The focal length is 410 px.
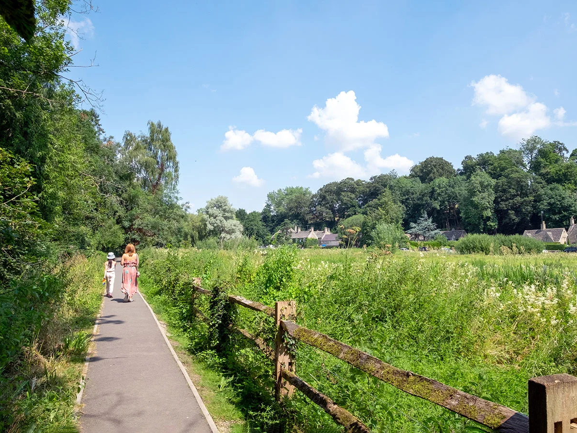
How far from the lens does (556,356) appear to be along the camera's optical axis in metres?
5.97

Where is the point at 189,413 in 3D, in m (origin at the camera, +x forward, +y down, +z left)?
(5.10, 2.42, 1.22)

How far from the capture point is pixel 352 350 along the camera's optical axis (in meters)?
3.44

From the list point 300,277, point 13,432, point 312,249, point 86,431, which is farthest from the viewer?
point 312,249

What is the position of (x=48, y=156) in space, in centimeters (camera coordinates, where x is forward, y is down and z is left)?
(1449, -207, 832)

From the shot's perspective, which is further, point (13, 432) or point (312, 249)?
point (312, 249)

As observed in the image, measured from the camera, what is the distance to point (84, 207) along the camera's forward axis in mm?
21037

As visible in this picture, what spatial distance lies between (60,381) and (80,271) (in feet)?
34.8

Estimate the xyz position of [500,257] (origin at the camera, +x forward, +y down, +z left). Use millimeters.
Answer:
(26587, 2634, -13743)

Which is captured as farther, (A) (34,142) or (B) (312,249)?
(B) (312,249)

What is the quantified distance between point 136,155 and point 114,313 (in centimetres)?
3612

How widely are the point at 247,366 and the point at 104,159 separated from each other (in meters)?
36.6

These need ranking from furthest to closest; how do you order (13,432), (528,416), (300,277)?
(300,277)
(13,432)
(528,416)

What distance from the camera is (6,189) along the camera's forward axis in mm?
9862

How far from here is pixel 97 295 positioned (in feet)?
48.0

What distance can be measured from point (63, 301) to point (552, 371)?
8482 millimetres

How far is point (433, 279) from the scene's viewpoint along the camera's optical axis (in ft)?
28.3

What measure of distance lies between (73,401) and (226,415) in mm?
1897

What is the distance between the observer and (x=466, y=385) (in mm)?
4885

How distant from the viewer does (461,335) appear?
6.83 meters

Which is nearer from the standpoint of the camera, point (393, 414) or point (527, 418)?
point (527, 418)

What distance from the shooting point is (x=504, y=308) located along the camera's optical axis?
763 centimetres

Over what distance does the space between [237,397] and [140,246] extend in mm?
38366
